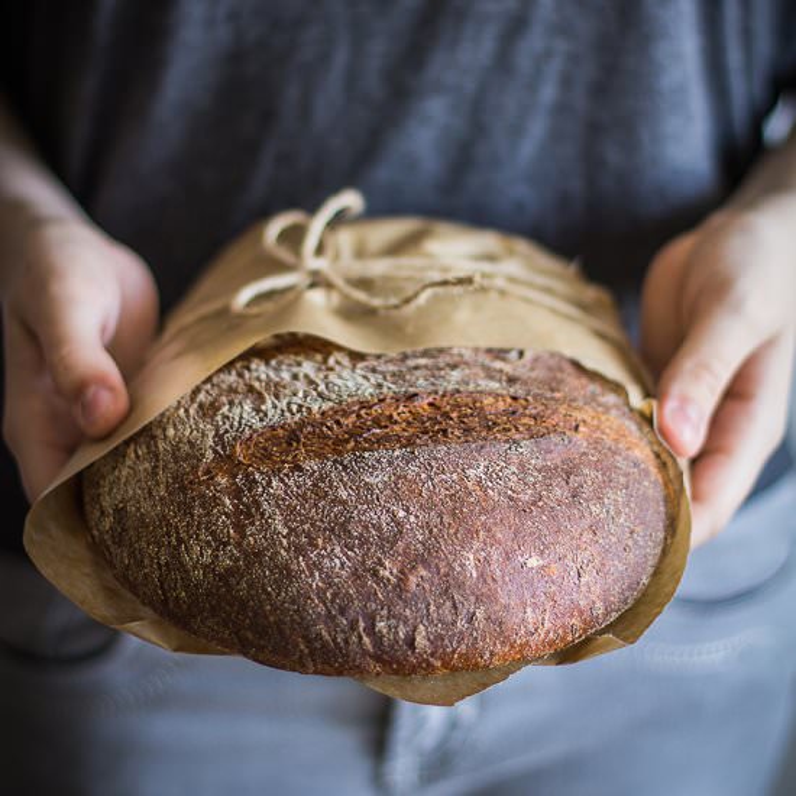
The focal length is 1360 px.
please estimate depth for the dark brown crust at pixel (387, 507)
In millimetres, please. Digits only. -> 455
